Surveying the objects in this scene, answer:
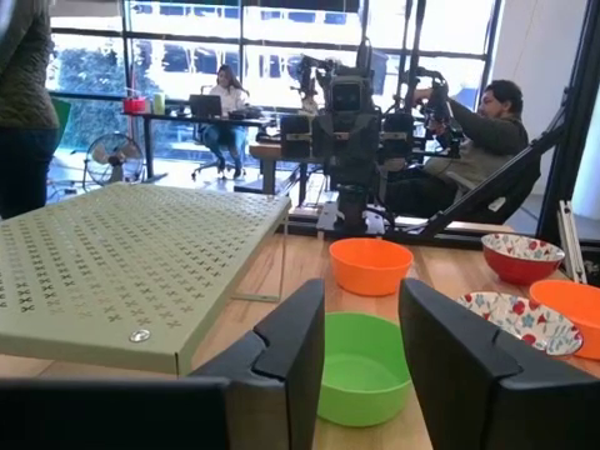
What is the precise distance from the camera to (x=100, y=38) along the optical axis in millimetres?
3654

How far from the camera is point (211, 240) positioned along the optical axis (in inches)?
12.96

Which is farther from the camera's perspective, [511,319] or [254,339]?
[511,319]

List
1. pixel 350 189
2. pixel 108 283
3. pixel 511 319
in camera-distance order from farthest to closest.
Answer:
1. pixel 350 189
2. pixel 511 319
3. pixel 108 283

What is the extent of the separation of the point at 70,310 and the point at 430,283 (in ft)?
1.59

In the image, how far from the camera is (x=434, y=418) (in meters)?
0.08

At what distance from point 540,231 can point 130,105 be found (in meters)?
3.63

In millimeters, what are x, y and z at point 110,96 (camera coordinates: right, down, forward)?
(-1691, -1149, 3743)

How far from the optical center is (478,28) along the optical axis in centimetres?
343.4

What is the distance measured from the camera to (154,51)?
3663 mm

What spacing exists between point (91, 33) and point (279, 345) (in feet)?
14.28

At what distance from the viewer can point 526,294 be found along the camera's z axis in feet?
1.84

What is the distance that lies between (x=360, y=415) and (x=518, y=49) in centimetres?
398.3

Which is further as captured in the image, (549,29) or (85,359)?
(549,29)

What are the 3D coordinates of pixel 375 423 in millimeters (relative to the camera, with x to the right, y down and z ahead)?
(59, 155, 311)

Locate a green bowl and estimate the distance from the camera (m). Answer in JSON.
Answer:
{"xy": [355, 363], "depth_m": 0.396}

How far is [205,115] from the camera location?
3505 mm

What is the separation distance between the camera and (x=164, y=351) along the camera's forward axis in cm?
18.7
